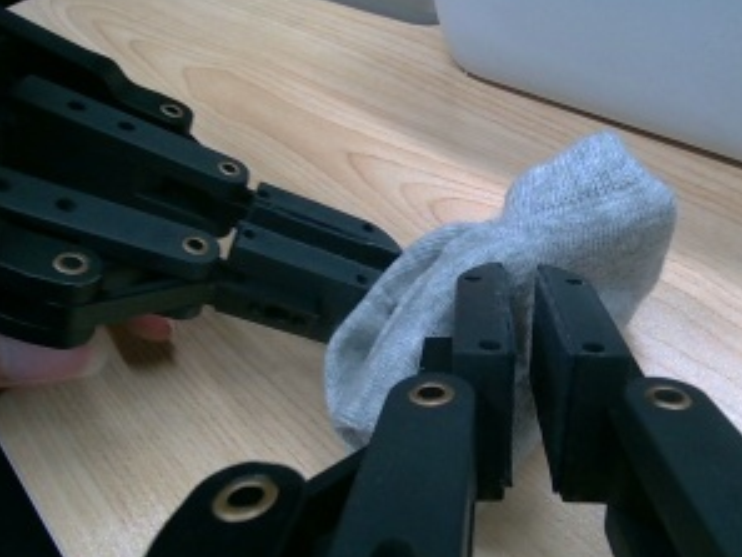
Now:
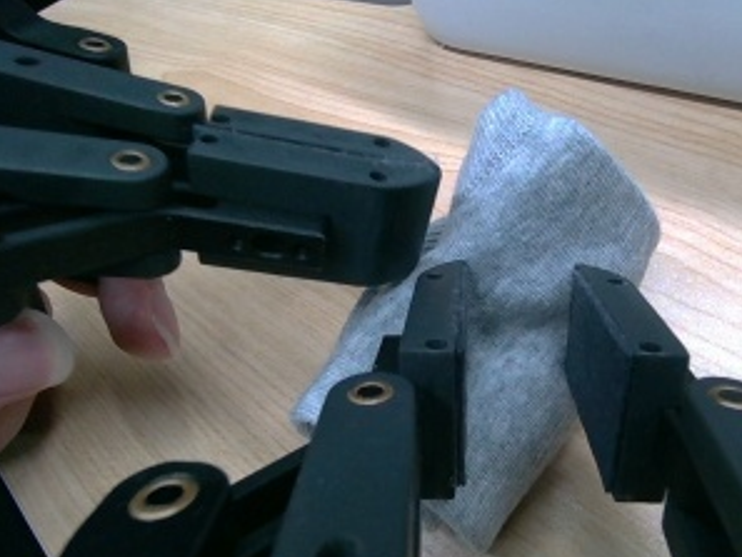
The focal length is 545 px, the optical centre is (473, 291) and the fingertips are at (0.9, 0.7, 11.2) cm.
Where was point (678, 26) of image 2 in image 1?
[699, 88]
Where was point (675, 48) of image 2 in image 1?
[694, 107]
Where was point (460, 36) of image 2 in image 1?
[486, 66]
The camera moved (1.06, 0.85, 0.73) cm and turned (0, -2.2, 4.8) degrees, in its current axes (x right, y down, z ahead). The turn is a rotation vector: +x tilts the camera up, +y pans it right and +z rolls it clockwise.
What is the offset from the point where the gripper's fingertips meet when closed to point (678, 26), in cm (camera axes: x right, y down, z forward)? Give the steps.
In image 1: (699, 88)
Lens distortion: small
With the camera's turn undone = (699, 88) rotated by (0, 2.2, -4.8) degrees = (706, 65)
Shift in y = 65 - 26 = 39 px
Pixels from centre = 65 - 291 = -226 px
Depth = (focal length × move down - pixels from centre × move ahead) / shift = (545 × 0.85 - (-226) × 0.73) / 39 = (463.25 - (-164.98)) / 39 = 628.23 / 39 = 16.1 cm
Right of the camera = (x - centre x) × depth / focal length = (678 - 473) × 16.1 / 545 = 6.1 cm
Down from the camera = (y - centre y) × depth / focal length = (26 - 291) × 16.1 / 545 = -7.8 cm
From the fingertips = (right, down, depth) - fingertips = (6.1, -7.8, 16.1) - (0.9, 0.7, 11.2) = (5.2, -8.5, 4.9) cm
Is that point where the fingertips would close? no
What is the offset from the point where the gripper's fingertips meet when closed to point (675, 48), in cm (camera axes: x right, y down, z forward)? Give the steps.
In image 1: (694, 107)
Lens distortion: small
With the camera's turn undone = (694, 107) rotated by (0, 2.2, -4.8) degrees = (702, 85)
Shift in y = 85 - 48 = 37 px
Pixels from centre = 85 - 291 = -206 px
Depth = (focal length × move down - pixels from centre × move ahead) / shift = (545 × 0.85 - (-206) × 0.73) / 37 = (463.25 - (-150.38)) / 37 = 613.63 / 37 = 16.6 cm
Right of the camera = (x - centre x) × depth / focal length = (675 - 473) × 16.6 / 545 = 6.2 cm
Down from the camera = (y - centre y) × depth / focal length = (48 - 291) × 16.6 / 545 = -7.4 cm
From the fingertips = (right, down, depth) - fingertips = (6.2, -7.4, 16.6) - (0.9, 0.7, 11.2) = (5.3, -8.1, 5.4) cm
Is that point where the fingertips would close? no
